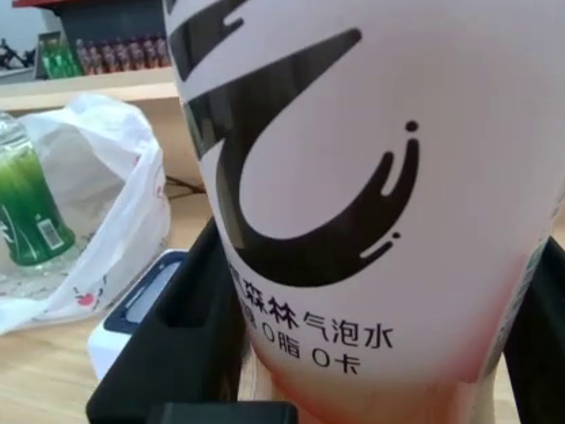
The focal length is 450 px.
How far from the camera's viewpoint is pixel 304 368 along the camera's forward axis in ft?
0.259

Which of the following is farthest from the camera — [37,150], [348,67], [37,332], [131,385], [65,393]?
[37,150]

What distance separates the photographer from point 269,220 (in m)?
0.065

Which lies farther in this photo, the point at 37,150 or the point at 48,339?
the point at 37,150

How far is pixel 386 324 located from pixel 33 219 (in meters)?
0.549

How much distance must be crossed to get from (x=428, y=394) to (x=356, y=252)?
3.5cm

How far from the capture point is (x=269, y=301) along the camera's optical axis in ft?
0.244

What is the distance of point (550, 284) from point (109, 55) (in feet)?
7.817

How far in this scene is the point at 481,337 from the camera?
0.072 m

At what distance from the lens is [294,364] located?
3.15 inches

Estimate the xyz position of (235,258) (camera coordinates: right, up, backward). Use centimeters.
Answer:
(-0.8, -0.8, -7.7)

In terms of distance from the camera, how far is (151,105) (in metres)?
0.661

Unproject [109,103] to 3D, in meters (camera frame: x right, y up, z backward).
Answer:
(-0.201, 0.127, -0.545)

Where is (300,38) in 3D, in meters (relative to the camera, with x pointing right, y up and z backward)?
(0.002, 0.020, -0.051)

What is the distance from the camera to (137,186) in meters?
0.469

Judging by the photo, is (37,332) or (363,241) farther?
(37,332)

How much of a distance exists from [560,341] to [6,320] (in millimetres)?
469

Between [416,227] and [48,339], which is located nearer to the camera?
[416,227]

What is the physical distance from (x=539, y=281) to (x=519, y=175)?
0.040 meters

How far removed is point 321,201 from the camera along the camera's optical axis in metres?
0.060

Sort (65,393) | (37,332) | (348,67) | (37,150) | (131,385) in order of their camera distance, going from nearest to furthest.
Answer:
(348,67) < (131,385) < (65,393) < (37,332) < (37,150)

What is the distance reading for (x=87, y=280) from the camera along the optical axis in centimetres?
44.7
